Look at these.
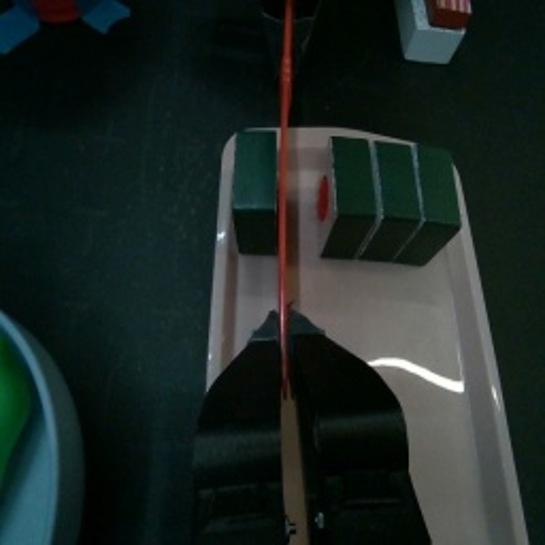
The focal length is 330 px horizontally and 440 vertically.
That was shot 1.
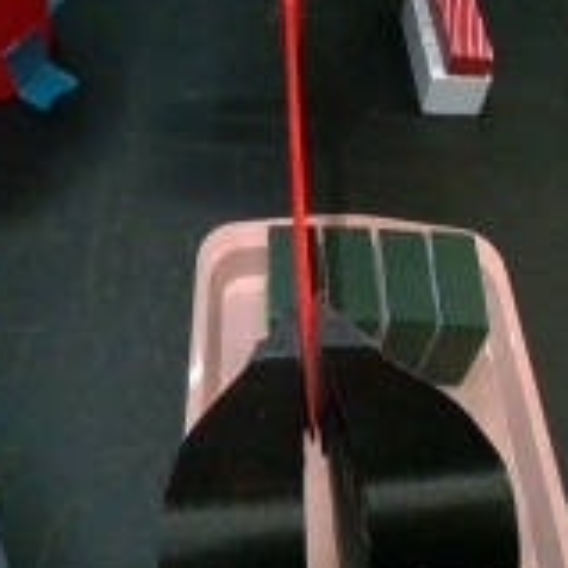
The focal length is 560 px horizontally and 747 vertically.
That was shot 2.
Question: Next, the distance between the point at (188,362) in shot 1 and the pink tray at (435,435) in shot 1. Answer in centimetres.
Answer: 12.5

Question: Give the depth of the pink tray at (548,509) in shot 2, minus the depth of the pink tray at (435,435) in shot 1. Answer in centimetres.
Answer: 5.2

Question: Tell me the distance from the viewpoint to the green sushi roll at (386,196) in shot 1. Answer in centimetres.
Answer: 15.4

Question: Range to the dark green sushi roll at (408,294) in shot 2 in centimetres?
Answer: 21.1

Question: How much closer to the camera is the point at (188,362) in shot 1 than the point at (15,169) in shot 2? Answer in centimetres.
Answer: 11.3

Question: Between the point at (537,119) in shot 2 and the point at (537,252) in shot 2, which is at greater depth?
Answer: point at (537,119) in shot 2

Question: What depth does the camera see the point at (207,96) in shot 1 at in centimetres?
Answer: 21.1

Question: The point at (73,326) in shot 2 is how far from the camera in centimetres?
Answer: 24.0

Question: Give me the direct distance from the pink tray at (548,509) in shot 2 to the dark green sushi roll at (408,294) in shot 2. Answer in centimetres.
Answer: 8.2

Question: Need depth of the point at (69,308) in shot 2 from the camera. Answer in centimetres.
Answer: 24.4

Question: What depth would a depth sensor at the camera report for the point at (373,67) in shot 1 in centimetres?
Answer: 23.4

